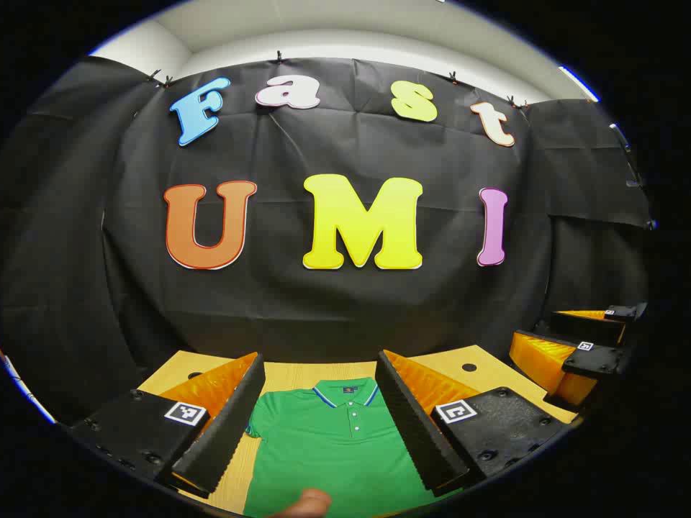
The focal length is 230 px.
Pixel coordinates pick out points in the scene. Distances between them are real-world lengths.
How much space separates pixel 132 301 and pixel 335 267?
2.254ft

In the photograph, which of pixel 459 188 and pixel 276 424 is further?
pixel 459 188

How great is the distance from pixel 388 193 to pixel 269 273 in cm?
42.7

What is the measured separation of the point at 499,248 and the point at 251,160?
87.5cm

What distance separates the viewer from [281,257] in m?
0.609

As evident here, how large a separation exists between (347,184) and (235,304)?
0.504 meters

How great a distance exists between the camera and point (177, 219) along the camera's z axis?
557mm

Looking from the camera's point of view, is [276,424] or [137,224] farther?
[137,224]

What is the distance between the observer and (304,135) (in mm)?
614

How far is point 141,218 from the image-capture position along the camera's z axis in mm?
510

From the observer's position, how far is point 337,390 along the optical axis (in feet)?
1.640

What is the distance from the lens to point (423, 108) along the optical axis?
672 mm

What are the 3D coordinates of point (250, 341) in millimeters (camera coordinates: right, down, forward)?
(-277, 278, 602)

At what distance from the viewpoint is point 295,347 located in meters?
0.623

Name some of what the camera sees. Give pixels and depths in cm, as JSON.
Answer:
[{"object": "table", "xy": [476, 371], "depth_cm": 53.0}]

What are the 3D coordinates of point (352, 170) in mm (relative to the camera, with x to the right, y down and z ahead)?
(25, -296, 632)

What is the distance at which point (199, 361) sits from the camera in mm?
538
